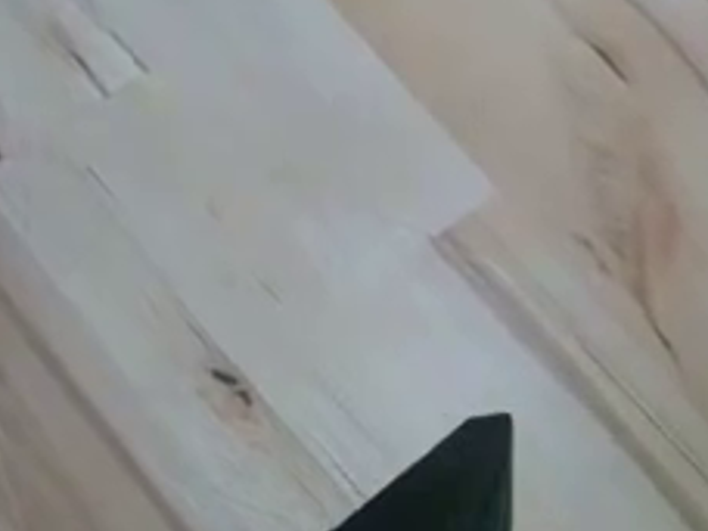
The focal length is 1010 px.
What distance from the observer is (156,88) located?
239 mm

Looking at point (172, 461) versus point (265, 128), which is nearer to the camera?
point (172, 461)

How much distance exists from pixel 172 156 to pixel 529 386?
0.09m

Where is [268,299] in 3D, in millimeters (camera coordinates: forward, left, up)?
(221, 17, -7)

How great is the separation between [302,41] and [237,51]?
0.050 feet

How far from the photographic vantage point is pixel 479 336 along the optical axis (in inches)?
8.60

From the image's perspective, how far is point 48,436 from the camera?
21.1 cm

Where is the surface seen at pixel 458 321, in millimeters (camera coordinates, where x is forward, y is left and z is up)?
(220, -23, -12)

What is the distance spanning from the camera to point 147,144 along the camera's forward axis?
234 millimetres

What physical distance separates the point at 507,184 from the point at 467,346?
0.132ft

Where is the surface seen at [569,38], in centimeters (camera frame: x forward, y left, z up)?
(24.6, -5.4, 5.6)

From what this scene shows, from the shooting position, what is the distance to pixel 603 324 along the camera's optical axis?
8.64 inches

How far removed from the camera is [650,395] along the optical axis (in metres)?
0.21

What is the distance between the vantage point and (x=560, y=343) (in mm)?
218

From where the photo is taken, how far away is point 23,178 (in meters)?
0.23

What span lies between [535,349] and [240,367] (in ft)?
0.20

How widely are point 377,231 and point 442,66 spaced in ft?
0.15

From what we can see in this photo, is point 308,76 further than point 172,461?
Yes

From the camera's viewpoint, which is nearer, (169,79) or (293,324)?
(293,324)

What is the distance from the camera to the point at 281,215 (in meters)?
0.23
